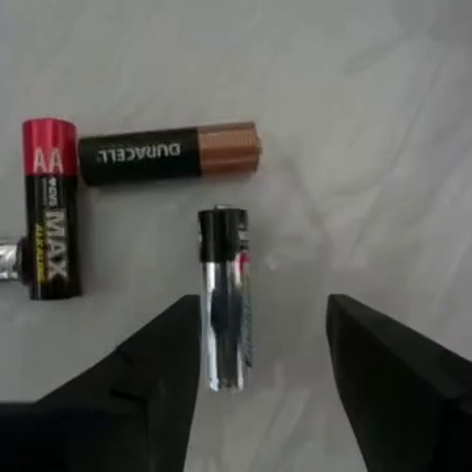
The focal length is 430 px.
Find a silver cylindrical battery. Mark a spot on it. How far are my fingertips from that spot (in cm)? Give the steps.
Where the fingertips would meet: pixel (261, 314), depth ≈ 11.0 cm
Silver cylindrical battery: pixel (223, 222), depth ≈ 10.7 cm
Ahead = object depth - fingertip depth = 10.7 - 11.0 = -0.3 cm
Right of the fingertips ≈ -1.0 cm
Down from the fingertips ≈ -2.4 cm
Straight-line distance = √(ahead² + right² + down²) = √((-0.3)² + (-1.0)² + (-2.4)²) = 2.6 cm
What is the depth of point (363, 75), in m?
0.12
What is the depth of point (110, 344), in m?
0.12
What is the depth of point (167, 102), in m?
0.12
